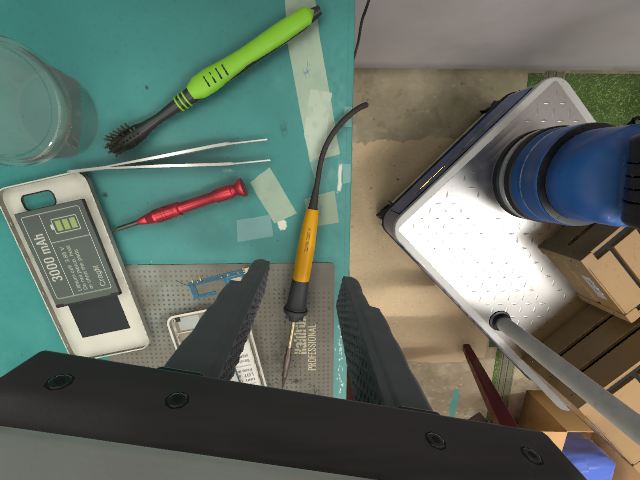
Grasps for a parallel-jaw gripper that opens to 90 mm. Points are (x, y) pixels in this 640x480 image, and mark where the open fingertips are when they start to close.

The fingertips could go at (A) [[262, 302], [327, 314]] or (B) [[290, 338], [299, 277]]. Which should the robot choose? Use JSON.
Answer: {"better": "A", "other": "too_narrow"}

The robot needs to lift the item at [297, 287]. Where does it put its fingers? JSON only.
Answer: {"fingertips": [[283, 249], [325, 258]]}

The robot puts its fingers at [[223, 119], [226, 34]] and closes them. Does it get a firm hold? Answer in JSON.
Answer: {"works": true}

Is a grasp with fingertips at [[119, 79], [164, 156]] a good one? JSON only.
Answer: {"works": false, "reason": "slips"}

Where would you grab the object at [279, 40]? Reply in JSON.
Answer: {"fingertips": [[196, 58], [228, 107]]}

